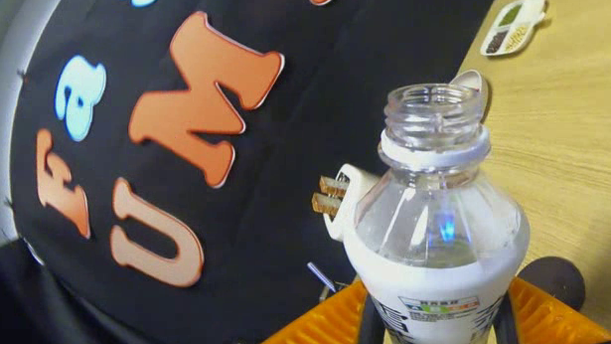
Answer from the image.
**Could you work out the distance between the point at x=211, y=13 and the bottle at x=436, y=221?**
84.1cm

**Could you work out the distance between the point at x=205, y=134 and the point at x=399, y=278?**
73.8cm

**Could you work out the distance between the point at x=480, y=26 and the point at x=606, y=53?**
52.6cm

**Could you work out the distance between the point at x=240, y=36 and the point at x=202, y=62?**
11.7cm

